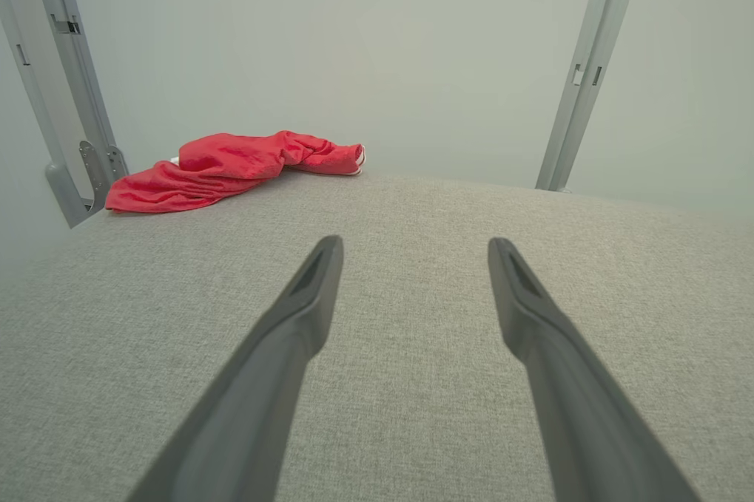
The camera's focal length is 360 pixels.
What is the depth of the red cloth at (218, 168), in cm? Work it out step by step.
Real span ~ 25.7 cm
Edge pixels: (109, 192), (334, 143)
Span in pixels = sqrt((334 - 109)**2 + (192 - 143)**2) = 230 px
Distance = focal length * real span / span in pixels = 360 * 25.7 / 230 = 40.2 cm
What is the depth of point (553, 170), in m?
0.786
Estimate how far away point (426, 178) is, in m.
0.487
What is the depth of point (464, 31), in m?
0.655
